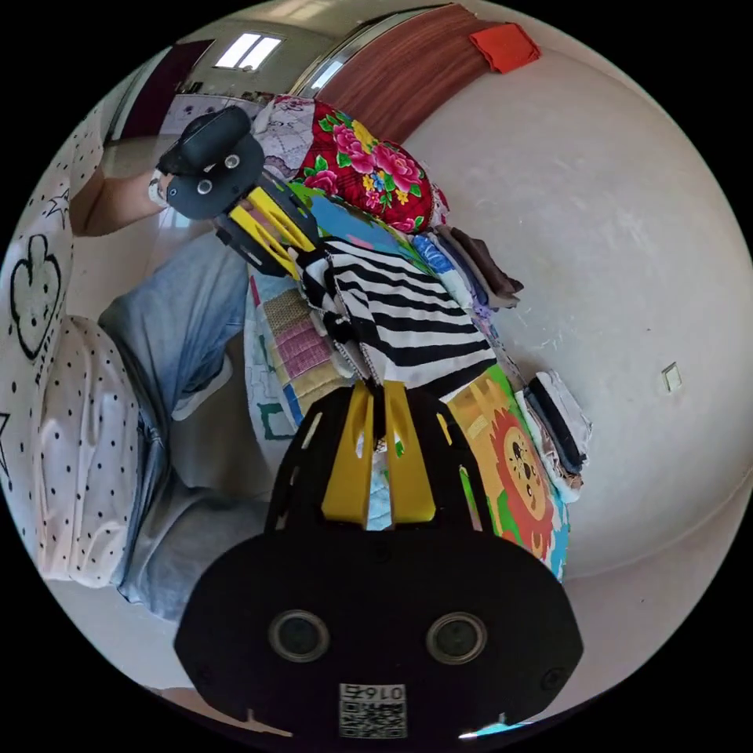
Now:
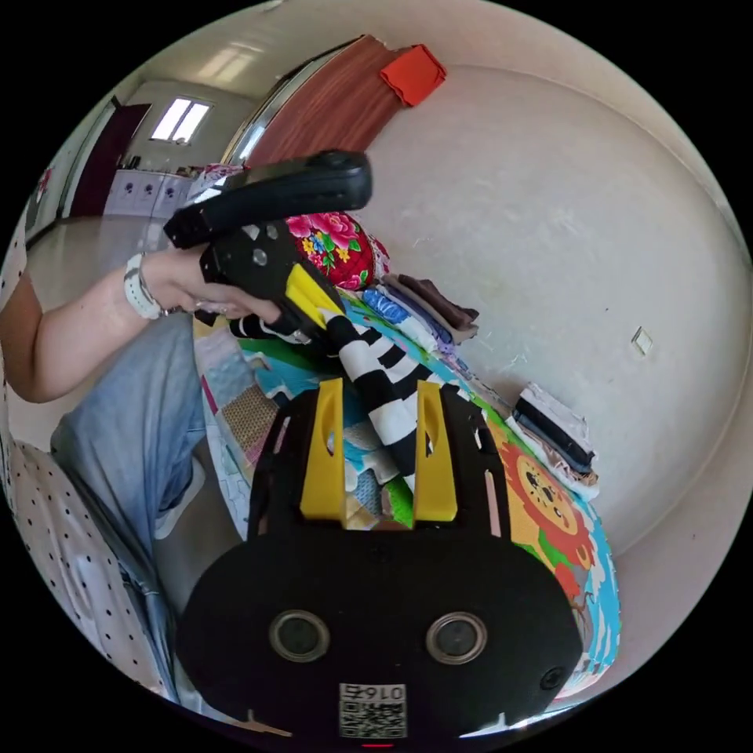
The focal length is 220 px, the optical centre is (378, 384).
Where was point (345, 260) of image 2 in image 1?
[403, 203]
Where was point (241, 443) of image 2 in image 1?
[273, 330]
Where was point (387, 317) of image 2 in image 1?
[431, 265]
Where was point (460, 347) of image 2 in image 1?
[496, 313]
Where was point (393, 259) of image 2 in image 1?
[453, 211]
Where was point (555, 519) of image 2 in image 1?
[524, 495]
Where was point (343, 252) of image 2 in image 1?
[403, 195]
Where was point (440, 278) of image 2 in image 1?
[494, 242]
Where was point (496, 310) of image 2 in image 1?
[541, 289]
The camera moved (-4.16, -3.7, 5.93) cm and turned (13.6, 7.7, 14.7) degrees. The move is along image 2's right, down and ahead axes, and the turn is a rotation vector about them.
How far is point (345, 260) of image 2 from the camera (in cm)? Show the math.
In image 1: (403, 203)
Lens distortion: too large to triangulate
Estimated depth: about 89.7 cm
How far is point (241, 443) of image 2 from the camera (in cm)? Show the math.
In image 1: (273, 330)
Lens distortion: too large to triangulate
Estimated depth: about 25.5 cm
